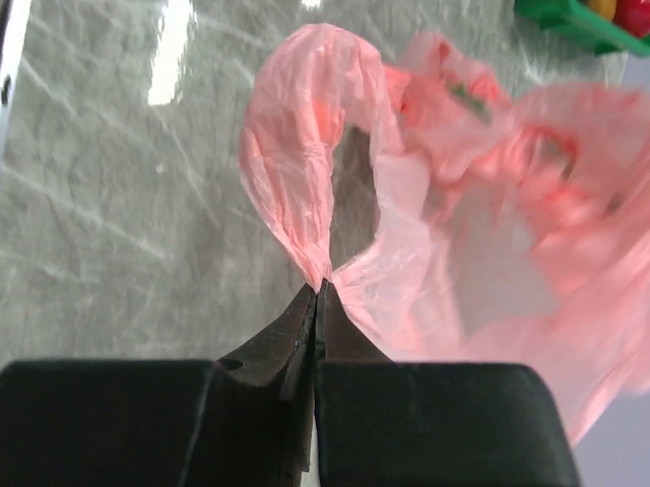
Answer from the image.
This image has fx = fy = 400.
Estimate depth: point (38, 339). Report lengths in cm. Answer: 22 cm.
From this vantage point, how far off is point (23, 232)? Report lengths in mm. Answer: 206 mm.
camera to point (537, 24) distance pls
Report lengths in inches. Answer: 17 in.
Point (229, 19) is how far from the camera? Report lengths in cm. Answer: 25 cm.
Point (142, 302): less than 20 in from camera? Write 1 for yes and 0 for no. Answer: 1
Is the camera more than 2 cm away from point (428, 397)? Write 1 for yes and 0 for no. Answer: 1
